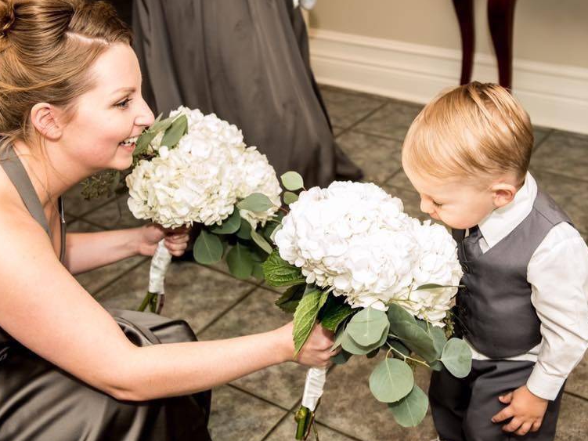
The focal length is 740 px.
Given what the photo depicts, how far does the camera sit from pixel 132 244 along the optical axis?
182cm

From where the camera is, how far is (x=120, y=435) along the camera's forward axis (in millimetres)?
1397

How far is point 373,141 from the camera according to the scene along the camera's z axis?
11.4 feet

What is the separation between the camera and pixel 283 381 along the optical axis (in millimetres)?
2063

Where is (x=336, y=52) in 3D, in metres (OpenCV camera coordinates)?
(0.23, -0.93, 4.11)

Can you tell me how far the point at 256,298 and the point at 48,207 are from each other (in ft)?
3.37

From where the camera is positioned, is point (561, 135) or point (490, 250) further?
point (561, 135)

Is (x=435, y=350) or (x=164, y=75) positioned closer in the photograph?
(x=435, y=350)

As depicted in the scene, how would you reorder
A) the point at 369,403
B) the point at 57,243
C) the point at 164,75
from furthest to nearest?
the point at 164,75, the point at 369,403, the point at 57,243

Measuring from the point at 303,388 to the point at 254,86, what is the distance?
1.13 metres

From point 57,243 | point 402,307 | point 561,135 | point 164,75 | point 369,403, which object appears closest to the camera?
point 402,307

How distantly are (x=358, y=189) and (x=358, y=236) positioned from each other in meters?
0.12

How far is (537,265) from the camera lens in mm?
1310

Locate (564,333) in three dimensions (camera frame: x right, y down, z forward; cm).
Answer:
(47, 20, 130)

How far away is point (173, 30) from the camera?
8.49 feet

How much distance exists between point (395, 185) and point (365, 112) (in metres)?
0.84

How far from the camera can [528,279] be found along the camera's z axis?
132 centimetres

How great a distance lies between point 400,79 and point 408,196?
116 centimetres

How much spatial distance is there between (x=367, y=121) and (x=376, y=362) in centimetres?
180

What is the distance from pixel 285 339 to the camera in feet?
4.31

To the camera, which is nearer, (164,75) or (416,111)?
(164,75)

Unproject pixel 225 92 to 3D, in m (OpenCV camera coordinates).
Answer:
(-0.24, -0.46, 2.65)

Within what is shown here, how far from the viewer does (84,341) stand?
1.27 m
